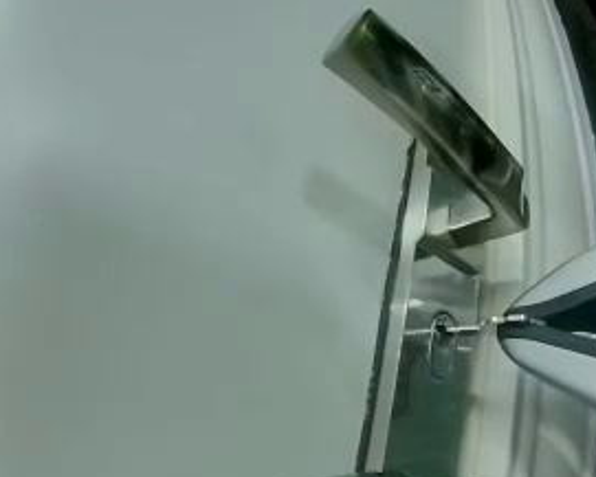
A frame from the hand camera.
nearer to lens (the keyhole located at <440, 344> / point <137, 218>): point <137, 218>
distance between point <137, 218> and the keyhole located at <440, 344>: 15.7 cm
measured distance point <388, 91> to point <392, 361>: 12.1 cm
